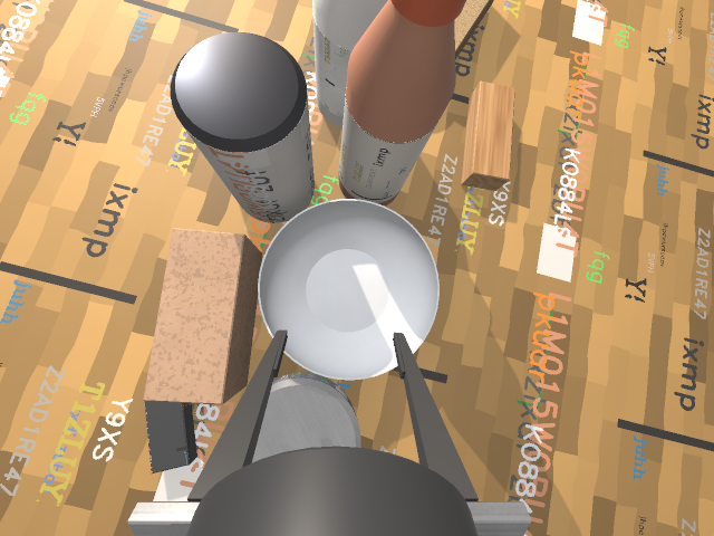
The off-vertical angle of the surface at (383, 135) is 0 deg.
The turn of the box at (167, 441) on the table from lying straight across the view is 79 deg.
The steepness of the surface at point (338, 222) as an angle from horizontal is 38 deg.
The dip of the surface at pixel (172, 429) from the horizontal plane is 0 deg.
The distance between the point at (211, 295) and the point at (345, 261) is 11 centimeters.
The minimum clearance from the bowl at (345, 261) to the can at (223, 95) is 1 centimeter.
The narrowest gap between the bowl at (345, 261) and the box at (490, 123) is 7 centimeters.
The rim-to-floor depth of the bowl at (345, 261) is 3 centimeters.
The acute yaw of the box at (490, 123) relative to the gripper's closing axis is 83 deg.
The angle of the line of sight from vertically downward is 11 deg.
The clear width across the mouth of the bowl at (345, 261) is 13 centimeters.
